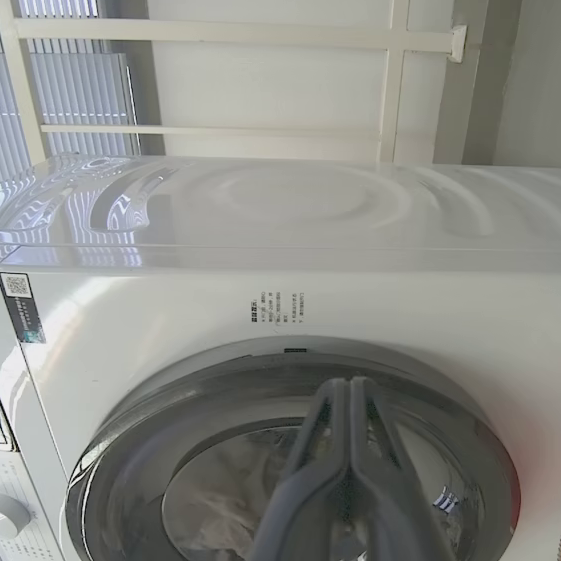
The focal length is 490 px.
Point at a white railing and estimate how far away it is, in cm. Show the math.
Location: (389, 38)
Edge pixels: (6, 58), (461, 58)
Span in pixels = 461 - 6 = 455 px
Physical span ≈ 88.0 cm
Distance from the camera = focal length · physical span / span in pixels = 490 · 88.0 / 455 = 94.8 cm
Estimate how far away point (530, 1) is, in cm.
85.1
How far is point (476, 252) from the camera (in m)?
0.43
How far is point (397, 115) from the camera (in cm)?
101.7
